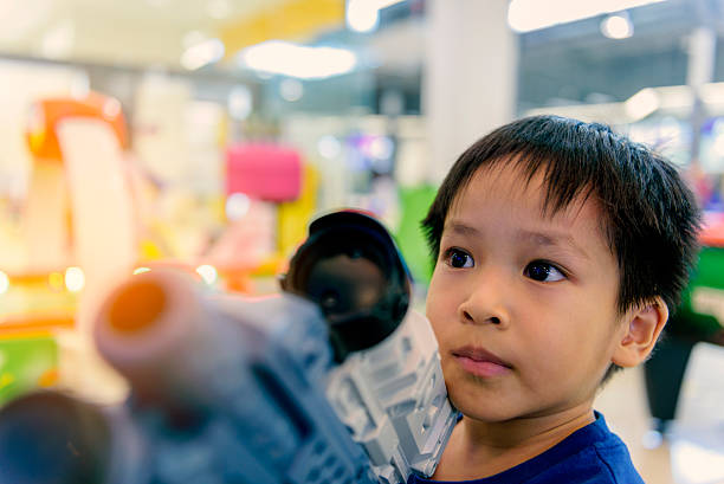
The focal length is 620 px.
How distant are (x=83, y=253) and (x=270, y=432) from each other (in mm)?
1141

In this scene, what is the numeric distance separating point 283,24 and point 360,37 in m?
0.55

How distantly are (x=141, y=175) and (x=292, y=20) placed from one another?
1.51m

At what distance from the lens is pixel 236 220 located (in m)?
2.88

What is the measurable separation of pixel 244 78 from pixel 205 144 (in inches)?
21.4

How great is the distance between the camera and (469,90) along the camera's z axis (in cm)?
242

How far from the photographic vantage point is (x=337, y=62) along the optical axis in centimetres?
449

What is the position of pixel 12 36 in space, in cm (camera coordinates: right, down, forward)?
(-198, -116, 348)

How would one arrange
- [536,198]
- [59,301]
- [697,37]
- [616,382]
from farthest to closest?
[697,37], [616,382], [59,301], [536,198]

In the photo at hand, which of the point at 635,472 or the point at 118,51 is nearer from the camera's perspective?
the point at 635,472

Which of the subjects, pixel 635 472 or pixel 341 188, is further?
pixel 341 188

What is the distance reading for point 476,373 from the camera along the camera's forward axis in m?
0.42

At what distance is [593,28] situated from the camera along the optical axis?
11.4ft

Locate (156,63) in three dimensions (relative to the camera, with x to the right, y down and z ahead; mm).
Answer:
(-1330, -1157, 3986)

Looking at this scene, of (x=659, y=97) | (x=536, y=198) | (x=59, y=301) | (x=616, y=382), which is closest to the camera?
(x=536, y=198)

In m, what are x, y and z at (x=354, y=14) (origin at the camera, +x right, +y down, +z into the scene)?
(-0.05, -1.43, 3.88)

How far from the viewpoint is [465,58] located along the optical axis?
240 centimetres

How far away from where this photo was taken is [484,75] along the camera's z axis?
240 cm

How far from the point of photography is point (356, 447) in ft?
0.86

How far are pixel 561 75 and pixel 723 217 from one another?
2482mm

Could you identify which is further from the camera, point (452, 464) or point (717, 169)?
point (717, 169)

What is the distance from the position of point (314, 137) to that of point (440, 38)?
211 centimetres

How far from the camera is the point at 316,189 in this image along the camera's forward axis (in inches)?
164
